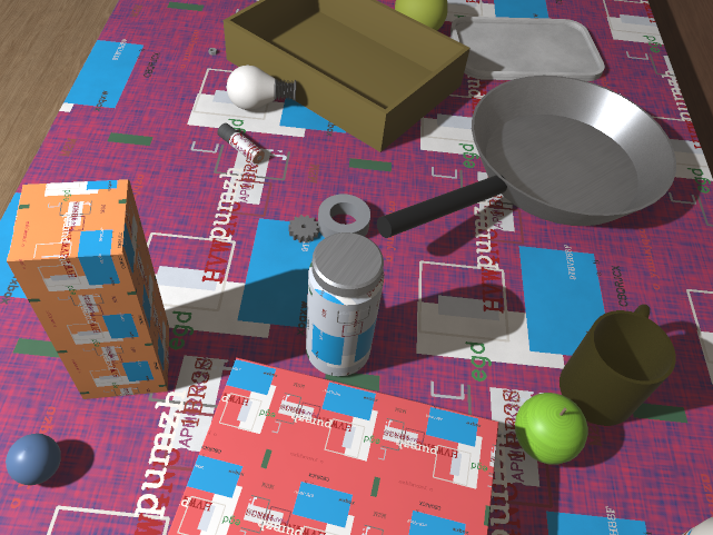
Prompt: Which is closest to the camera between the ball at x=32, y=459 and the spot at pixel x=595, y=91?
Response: ball at x=32, y=459

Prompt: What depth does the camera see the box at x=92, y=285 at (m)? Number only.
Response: 0.455

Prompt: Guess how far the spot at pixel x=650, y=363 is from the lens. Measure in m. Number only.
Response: 0.598

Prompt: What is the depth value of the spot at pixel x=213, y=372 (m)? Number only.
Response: 0.608

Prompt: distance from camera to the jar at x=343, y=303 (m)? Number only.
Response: 0.515

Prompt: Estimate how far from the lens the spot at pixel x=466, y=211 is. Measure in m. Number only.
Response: 0.755

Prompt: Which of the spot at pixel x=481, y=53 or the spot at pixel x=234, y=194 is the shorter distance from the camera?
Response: spot at pixel x=234, y=194

